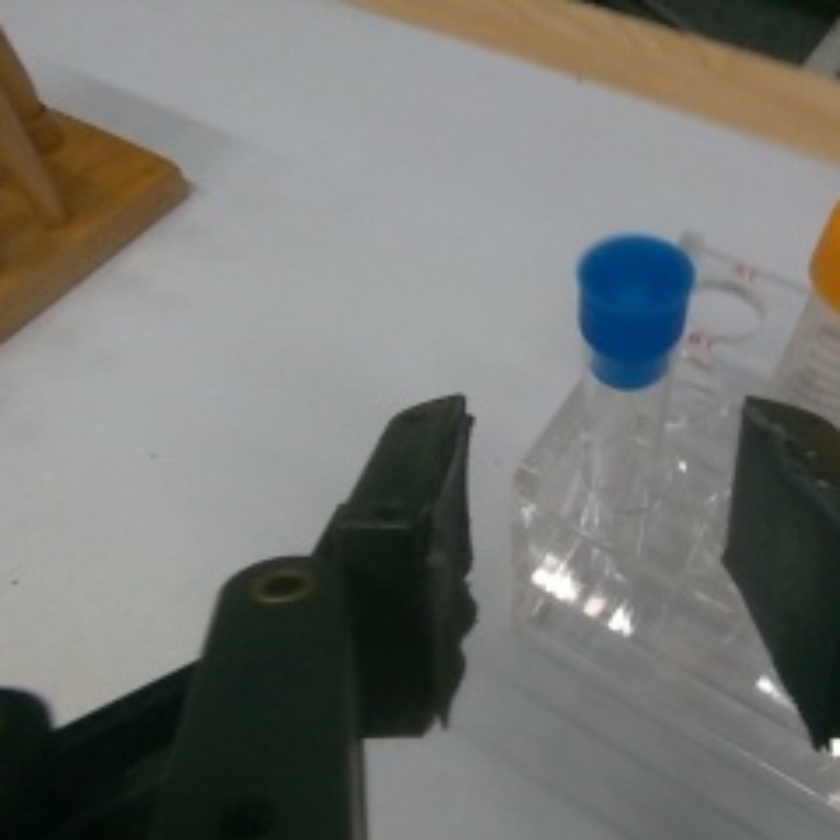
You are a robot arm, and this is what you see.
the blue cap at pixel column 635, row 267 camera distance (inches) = 4.2
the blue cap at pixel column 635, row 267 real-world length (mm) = 22
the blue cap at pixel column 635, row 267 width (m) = 0.014
